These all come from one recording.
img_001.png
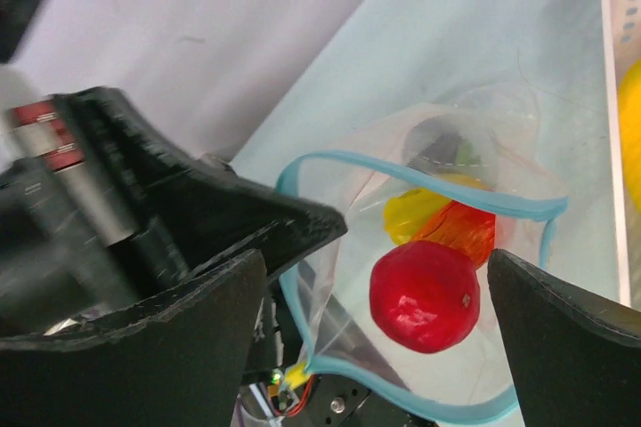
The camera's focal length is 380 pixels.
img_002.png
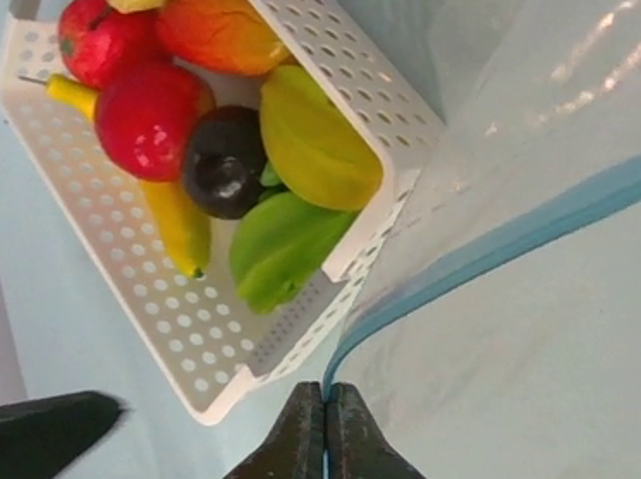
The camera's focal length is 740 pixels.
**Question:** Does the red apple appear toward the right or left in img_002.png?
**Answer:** Left.

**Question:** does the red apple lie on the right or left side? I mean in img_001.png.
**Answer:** Right.

